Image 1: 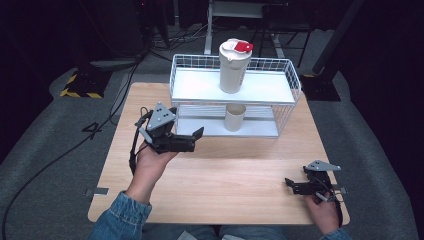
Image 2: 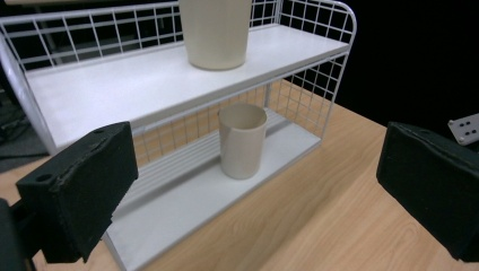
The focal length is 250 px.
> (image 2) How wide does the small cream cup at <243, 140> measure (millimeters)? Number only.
62
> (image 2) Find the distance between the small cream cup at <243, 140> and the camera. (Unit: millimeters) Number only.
337
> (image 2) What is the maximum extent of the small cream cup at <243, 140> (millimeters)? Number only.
120
